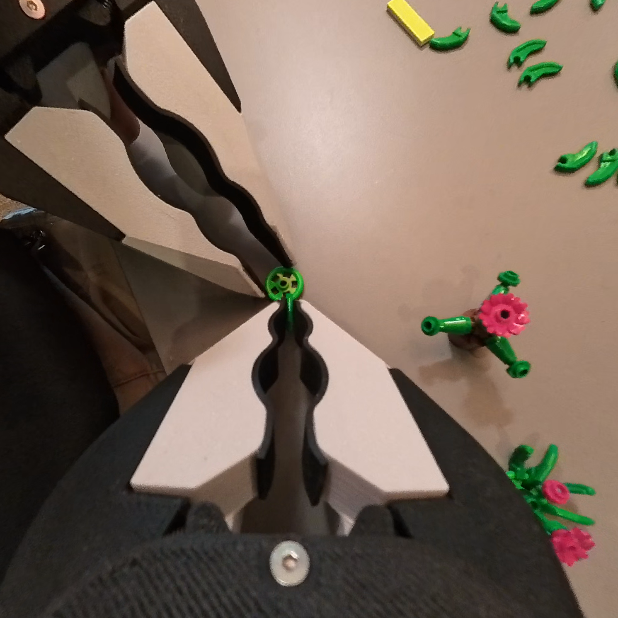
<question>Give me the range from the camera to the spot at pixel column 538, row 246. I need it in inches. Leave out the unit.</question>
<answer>6.2</answer>
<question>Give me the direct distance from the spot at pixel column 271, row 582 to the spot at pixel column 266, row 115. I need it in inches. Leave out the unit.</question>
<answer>8.1</answer>
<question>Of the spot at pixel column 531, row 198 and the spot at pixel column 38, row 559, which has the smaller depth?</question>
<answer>spot at pixel column 38, row 559</answer>
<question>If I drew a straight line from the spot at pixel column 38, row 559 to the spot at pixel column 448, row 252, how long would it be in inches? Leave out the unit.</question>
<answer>6.7</answer>
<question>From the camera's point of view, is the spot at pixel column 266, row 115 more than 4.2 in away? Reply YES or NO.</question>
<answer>YES</answer>
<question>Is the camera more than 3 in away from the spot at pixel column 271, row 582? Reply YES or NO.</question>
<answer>NO</answer>
